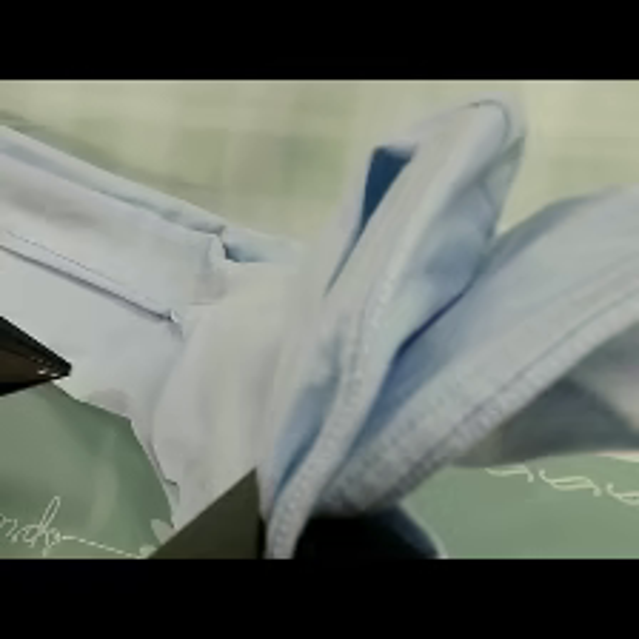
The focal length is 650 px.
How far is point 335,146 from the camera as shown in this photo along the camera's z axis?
406 millimetres

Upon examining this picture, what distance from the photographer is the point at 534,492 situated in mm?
375

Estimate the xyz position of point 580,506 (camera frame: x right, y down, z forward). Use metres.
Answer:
(0.170, 0.085, 0.368)

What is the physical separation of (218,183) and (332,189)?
7.9 centimetres

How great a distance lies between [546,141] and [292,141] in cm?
15.0

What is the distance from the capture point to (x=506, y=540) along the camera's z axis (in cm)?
38.1

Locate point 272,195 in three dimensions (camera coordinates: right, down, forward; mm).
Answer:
(-3, -103, 421)

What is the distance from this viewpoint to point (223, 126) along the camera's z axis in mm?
432

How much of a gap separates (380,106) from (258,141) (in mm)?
81

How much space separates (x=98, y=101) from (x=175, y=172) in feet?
0.266

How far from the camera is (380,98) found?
39.5 centimetres

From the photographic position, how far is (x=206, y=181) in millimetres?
437

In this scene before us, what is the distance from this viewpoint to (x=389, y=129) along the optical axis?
39.5cm

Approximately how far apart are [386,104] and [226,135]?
0.106 m

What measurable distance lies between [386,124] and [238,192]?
4.06 inches

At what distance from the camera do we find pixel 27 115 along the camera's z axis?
0.480 m

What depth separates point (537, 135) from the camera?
369 millimetres

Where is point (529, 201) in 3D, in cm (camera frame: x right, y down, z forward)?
(14.3, -8.7, 37.1)
